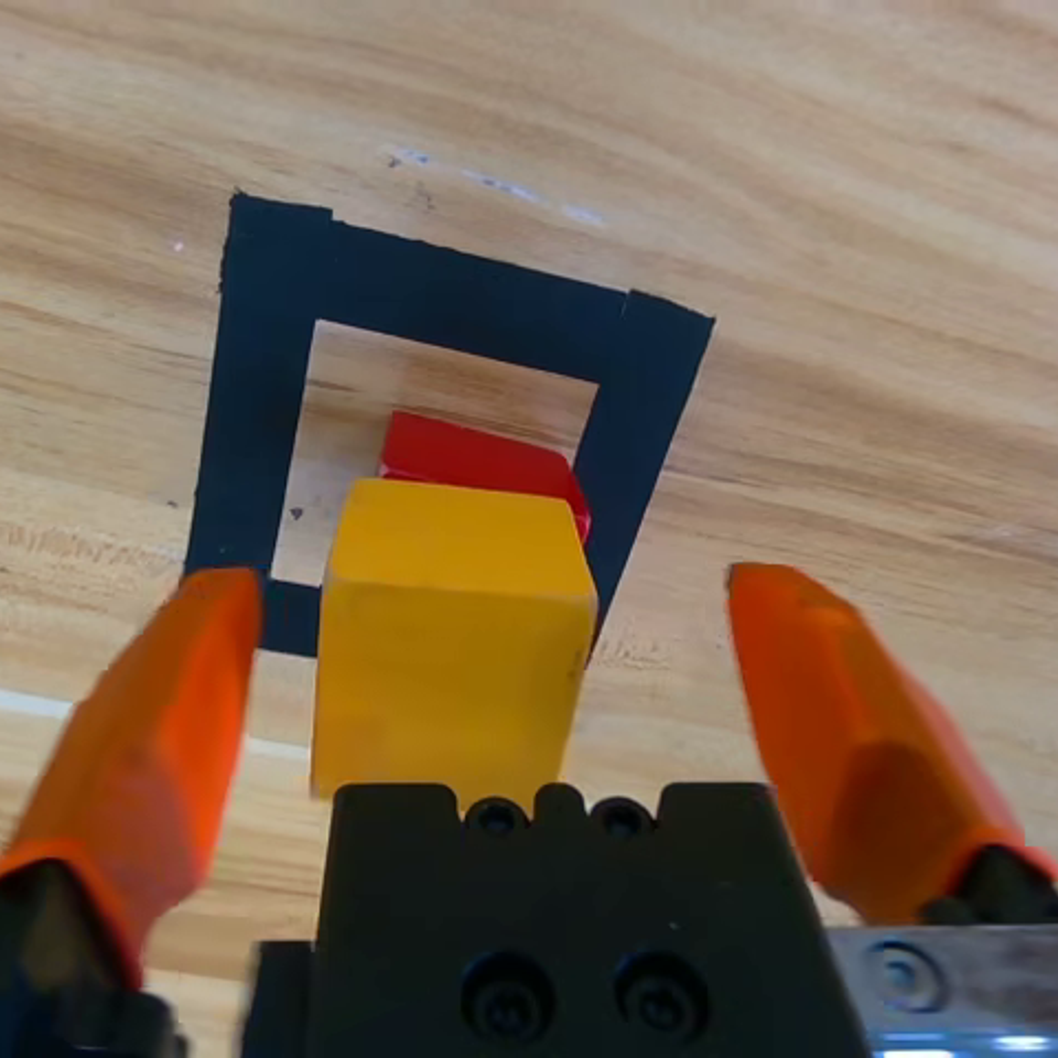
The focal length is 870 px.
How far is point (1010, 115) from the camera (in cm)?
16.8
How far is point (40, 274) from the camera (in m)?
0.176
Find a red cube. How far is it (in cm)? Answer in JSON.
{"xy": [483, 466], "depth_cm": 17.7}
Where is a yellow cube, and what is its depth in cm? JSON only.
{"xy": [450, 640], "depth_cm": 12.1}
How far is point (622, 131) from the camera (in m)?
0.168
